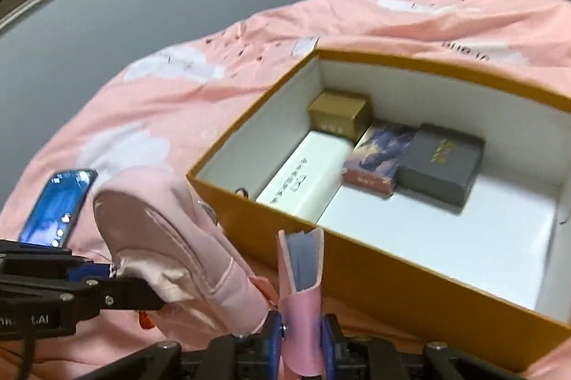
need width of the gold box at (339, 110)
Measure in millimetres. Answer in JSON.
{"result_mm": 71}
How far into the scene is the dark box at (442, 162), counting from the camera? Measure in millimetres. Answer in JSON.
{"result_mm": 312}
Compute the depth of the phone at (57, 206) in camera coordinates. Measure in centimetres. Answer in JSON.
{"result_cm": 28.9}
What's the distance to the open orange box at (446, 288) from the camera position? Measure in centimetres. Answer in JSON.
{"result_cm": 17.4}
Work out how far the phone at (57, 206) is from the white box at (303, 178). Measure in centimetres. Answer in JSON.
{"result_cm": 26.3}
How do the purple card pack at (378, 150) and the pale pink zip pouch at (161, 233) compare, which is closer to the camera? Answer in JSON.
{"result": "pale pink zip pouch"}
